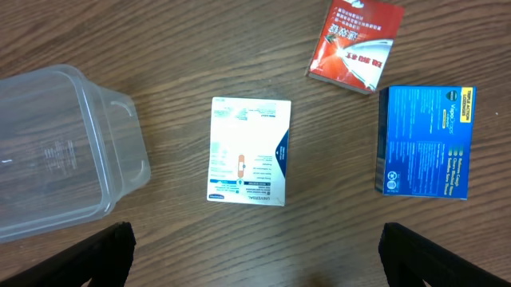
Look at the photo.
Would the blue box at [426, 112] survive a crop that discards the left half of the image? yes
Could the gripper sweep through the whole right half of the photo and hit the blue box at [426, 112]? yes
Reading the photo right to left like a line of Arabic text, do you come to the container at [75, 163] after or before the photo's centre? after
